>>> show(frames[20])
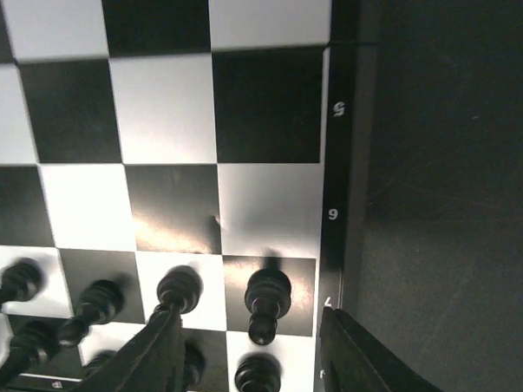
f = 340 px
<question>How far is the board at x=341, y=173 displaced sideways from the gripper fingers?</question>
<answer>2.7 centimetres to the right.</answer>
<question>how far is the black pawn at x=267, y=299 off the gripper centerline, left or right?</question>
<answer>0.5 centimetres to the right.</answer>
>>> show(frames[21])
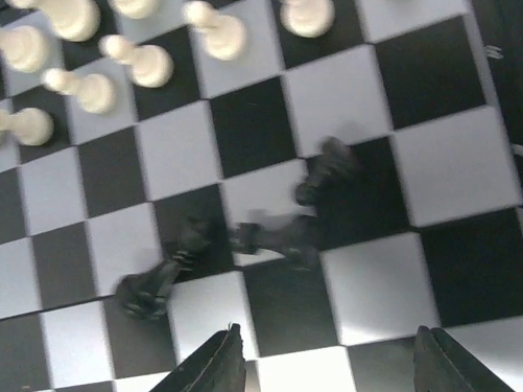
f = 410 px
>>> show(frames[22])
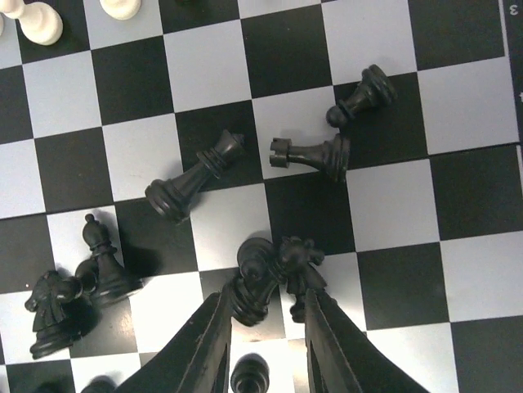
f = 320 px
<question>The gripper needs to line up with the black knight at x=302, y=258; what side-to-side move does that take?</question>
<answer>1.2 centimetres to the right.</answer>
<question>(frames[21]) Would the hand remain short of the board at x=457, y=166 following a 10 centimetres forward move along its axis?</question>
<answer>No.</answer>
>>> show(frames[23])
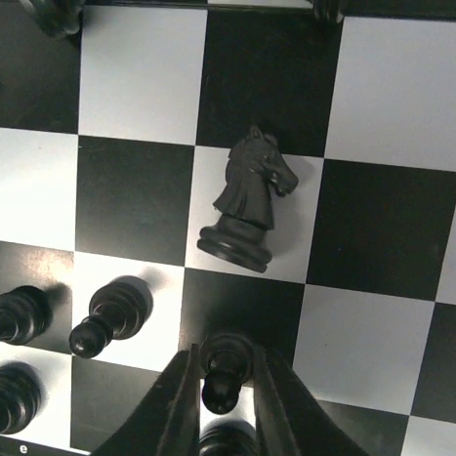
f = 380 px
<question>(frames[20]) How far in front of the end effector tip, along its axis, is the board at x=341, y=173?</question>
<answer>2.5 centimetres.</answer>
